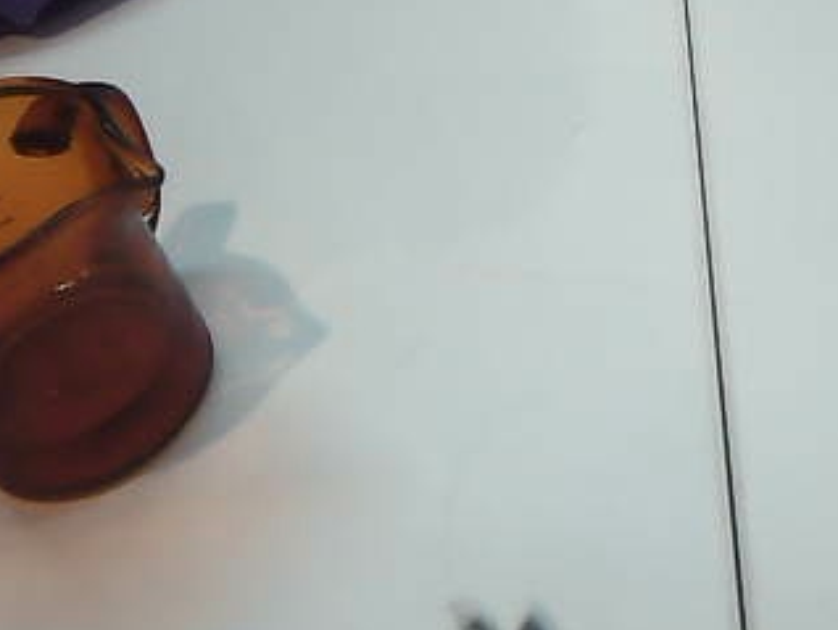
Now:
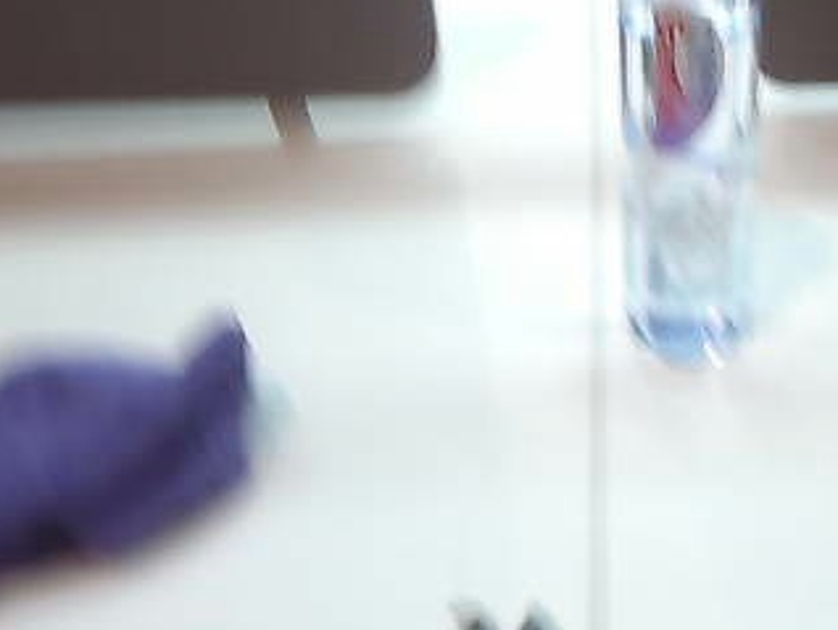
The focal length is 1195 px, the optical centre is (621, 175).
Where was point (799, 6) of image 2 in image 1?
out of view
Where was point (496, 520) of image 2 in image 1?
out of view
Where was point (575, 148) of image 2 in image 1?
out of view
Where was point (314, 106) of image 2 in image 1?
out of view
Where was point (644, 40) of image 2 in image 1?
out of view
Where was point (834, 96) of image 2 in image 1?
out of view
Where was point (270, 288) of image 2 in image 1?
out of view
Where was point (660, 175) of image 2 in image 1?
out of view
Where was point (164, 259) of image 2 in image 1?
out of view
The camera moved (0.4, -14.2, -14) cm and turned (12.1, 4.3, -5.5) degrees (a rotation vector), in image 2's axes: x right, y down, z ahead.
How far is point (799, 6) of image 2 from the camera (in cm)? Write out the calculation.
Same point in image 1: out of view, so can't triangulate
Depth ≈ 74.2 cm
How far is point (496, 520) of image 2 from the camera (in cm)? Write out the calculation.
Same point in image 1: out of view, so can't triangulate
Depth ≈ 50.1 cm
